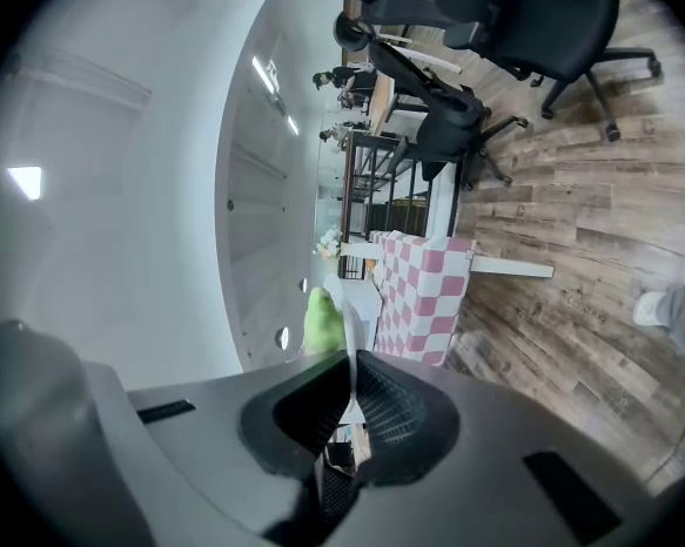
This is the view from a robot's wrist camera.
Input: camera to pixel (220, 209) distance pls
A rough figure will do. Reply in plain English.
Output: Seen from the camera, pixel (220, 209) lies at a depth of 57in.
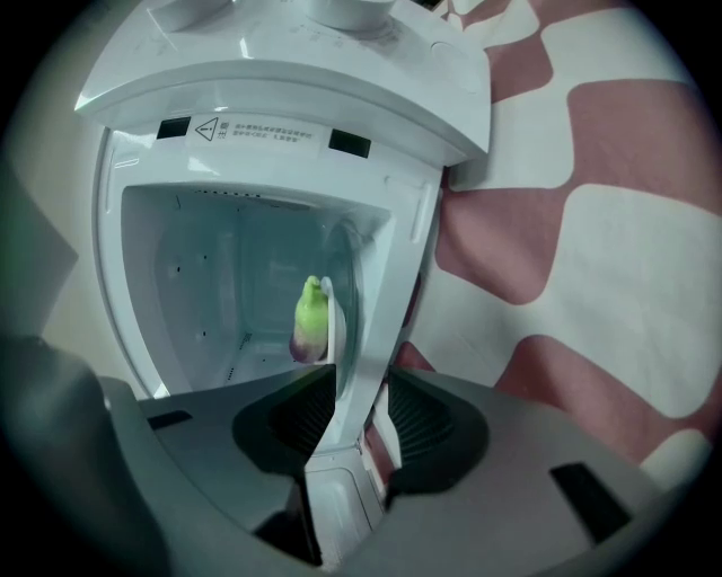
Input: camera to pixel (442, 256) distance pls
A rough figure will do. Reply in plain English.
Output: Seen from the camera, pixel (442, 256) lies at a depth of 5in.
